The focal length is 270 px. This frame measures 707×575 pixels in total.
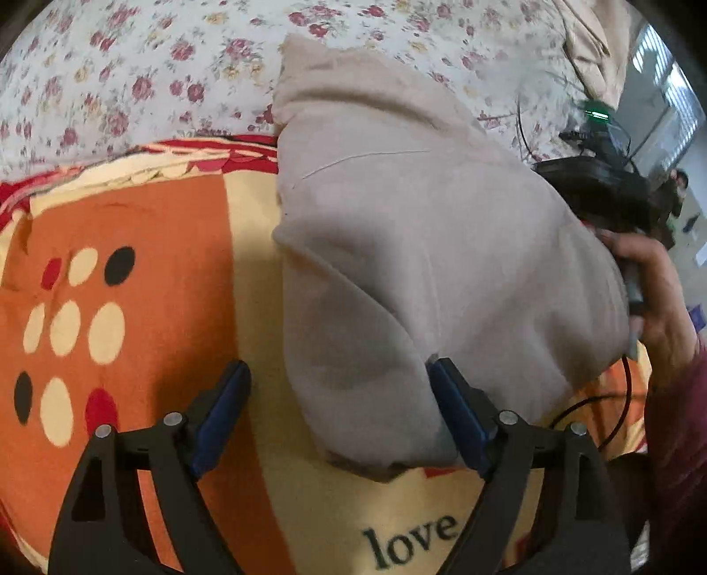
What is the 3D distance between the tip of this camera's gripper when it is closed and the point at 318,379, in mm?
30

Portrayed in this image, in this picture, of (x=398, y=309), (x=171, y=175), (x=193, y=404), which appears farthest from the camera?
(x=171, y=175)

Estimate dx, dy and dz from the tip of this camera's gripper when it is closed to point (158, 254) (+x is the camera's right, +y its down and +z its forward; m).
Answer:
(-0.117, -0.058, 0.016)

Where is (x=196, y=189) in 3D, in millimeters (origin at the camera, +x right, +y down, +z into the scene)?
(-119, -83, 192)

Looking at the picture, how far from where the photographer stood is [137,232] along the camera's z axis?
15.3cm

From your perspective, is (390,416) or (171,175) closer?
(390,416)

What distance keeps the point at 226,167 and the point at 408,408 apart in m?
0.24

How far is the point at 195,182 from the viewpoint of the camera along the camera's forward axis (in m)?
0.20

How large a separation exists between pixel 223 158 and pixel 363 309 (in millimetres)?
221

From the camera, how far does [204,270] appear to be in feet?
0.49

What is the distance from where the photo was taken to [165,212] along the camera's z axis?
0.17m

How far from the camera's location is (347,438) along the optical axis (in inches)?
3.53

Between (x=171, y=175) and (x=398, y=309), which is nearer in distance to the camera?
(x=398, y=309)

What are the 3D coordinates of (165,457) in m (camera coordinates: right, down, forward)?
(-0.047, 0.045, 0.051)

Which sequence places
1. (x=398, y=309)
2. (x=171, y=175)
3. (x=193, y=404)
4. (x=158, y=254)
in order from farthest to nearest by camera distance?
(x=171, y=175), (x=158, y=254), (x=398, y=309), (x=193, y=404)

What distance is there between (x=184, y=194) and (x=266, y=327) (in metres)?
0.14

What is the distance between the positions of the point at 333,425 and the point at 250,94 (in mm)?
298

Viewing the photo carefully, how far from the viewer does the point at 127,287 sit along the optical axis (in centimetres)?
12.7

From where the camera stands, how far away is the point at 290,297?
0.368 feet

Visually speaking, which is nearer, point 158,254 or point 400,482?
point 400,482

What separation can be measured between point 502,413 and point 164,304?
0.17m

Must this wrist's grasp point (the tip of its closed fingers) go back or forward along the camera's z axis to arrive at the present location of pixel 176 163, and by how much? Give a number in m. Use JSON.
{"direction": "forward", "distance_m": 0.076}

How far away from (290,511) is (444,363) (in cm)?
9.4

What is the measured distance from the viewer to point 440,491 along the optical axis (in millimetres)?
106

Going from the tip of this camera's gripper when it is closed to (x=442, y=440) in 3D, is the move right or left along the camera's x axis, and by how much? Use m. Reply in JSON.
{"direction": "right", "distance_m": 0.036}

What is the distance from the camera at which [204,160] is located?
0.22 metres

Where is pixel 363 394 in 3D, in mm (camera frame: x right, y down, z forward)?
(8, 38, 93)
